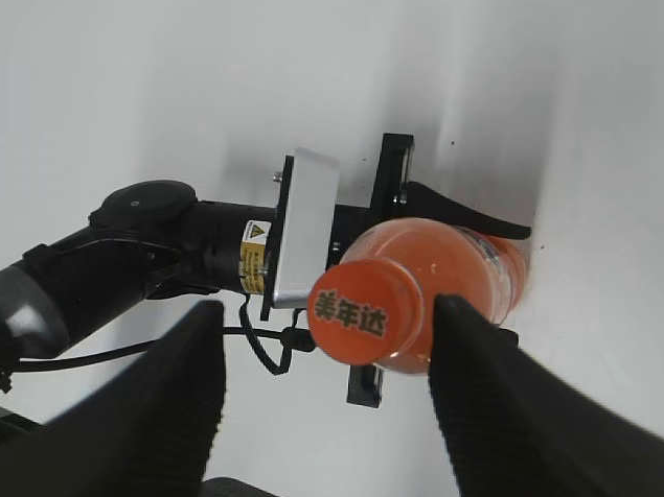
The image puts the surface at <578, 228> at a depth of 0.330m.
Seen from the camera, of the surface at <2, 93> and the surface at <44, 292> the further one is the surface at <2, 93>.
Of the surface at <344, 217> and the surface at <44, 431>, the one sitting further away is the surface at <344, 217>.
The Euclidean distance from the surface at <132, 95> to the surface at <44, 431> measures 0.487m.
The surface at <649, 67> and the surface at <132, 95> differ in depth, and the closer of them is the surface at <649, 67>.
